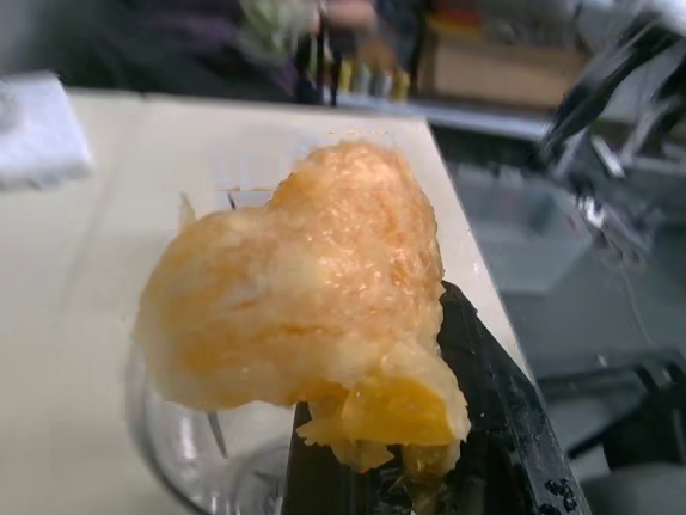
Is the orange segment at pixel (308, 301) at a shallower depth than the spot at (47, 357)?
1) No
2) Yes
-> 2) Yes
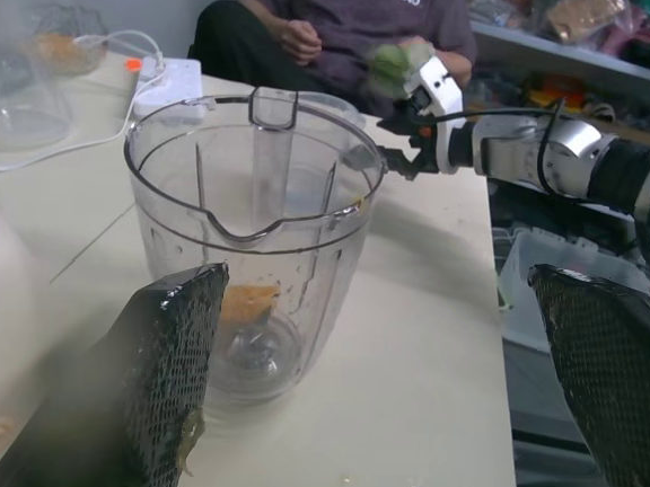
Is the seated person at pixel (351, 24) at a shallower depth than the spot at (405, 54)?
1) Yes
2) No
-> 2) No
